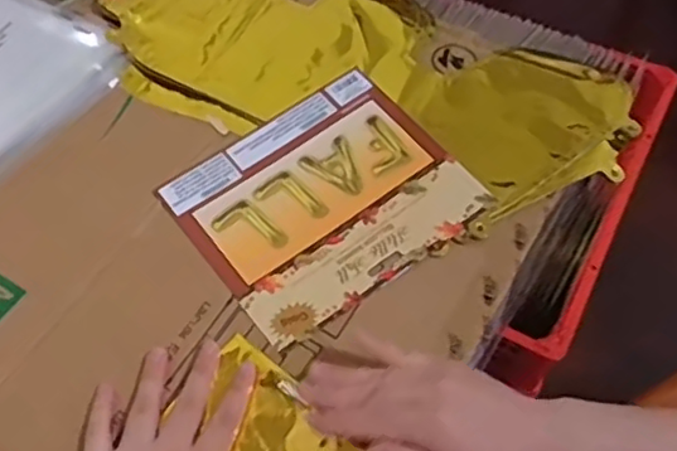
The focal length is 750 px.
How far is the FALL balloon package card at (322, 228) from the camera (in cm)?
53.7
